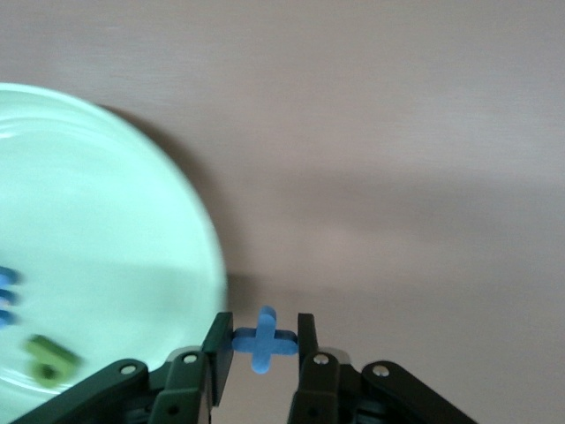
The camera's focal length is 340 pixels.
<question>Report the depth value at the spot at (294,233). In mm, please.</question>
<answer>199</answer>
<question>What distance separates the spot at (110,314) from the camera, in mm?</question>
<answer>202</answer>
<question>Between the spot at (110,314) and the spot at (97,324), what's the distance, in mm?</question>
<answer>11</answer>
